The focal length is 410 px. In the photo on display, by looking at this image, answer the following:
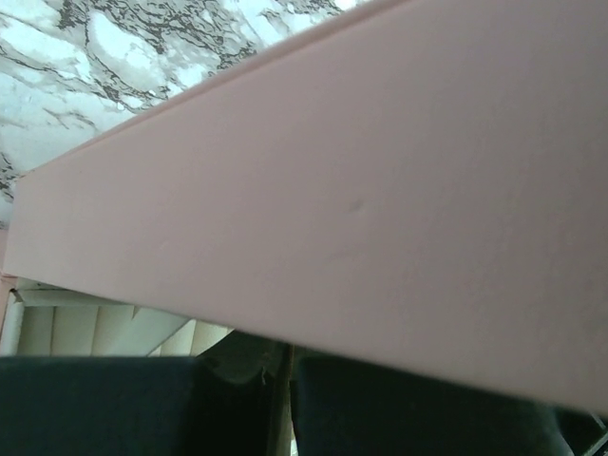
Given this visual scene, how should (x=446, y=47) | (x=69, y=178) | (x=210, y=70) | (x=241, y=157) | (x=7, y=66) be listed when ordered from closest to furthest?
1. (x=446, y=47)
2. (x=241, y=157)
3. (x=69, y=178)
4. (x=7, y=66)
5. (x=210, y=70)

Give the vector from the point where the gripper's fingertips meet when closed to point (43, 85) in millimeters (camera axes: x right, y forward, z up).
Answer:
(-108, 27, 81)

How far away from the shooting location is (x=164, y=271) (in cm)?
7.0

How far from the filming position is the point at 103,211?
0.292ft

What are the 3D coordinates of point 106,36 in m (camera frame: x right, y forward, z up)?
(-0.089, 0.189, 0.087)

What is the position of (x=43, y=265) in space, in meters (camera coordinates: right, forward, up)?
(-0.068, 0.109, -0.010)

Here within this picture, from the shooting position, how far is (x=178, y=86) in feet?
0.708

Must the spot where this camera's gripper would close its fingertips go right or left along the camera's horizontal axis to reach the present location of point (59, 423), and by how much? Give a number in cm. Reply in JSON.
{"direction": "left", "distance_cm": 1.7}

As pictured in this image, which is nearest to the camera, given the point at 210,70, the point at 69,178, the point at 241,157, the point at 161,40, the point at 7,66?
the point at 241,157

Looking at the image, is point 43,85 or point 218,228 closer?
point 218,228

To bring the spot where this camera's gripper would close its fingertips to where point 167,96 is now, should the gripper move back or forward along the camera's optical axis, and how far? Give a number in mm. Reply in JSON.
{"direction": "forward", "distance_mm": 64}

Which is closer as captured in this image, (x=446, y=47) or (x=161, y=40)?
(x=446, y=47)

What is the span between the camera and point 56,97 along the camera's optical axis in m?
0.180

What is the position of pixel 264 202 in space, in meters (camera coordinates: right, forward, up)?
(-0.005, 0.057, 0.003)

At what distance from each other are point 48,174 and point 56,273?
3.1 cm

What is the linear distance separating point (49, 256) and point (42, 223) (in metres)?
0.012

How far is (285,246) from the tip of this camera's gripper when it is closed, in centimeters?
9.7

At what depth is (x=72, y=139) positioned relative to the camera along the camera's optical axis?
0.187 meters

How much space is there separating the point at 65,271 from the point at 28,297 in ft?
0.140

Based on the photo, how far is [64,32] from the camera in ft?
0.584

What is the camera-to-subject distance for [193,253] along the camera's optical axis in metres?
0.066

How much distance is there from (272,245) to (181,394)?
2.6cm

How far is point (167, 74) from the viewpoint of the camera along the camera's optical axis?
211 millimetres

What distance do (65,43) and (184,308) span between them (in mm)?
168

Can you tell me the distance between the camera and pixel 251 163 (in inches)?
2.34

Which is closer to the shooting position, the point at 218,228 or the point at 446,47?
the point at 446,47

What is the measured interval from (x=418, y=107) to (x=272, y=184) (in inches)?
0.87
